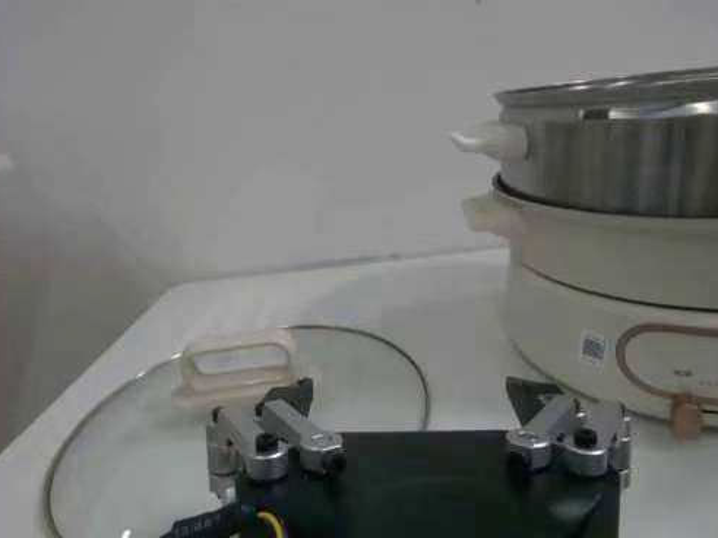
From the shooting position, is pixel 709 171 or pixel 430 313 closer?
pixel 709 171

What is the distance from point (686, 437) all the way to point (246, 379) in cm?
30.4

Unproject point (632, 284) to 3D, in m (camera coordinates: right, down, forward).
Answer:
(0.172, 0.010, 0.290)

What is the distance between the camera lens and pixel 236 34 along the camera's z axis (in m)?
0.61

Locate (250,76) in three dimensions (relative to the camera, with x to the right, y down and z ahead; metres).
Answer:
(-0.138, -0.246, 0.626)

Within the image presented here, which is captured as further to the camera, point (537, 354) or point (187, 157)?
point (187, 157)

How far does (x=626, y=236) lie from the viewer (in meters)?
0.28

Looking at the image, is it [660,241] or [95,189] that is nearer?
[660,241]

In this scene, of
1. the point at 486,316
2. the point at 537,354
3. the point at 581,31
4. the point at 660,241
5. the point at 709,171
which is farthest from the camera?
the point at 581,31

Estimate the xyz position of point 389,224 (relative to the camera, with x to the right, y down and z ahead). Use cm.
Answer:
(4.5, -6.3, 68.9)

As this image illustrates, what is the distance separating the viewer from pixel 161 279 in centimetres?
72.4

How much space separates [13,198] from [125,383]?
0.40 metres

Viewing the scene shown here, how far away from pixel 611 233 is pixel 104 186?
64.6cm

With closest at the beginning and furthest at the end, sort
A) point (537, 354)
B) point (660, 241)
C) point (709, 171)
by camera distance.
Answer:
point (709, 171) → point (660, 241) → point (537, 354)

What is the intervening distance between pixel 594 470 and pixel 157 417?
1.168 ft

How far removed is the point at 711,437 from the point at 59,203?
780 millimetres

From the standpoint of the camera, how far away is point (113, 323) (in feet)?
2.46

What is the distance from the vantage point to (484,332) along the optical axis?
0.47 metres

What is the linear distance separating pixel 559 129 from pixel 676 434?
0.21m

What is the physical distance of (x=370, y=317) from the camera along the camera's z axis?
0.53 m

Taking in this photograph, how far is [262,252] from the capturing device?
0.71m

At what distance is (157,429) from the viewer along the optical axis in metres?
0.39

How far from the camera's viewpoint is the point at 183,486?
12.72 inches
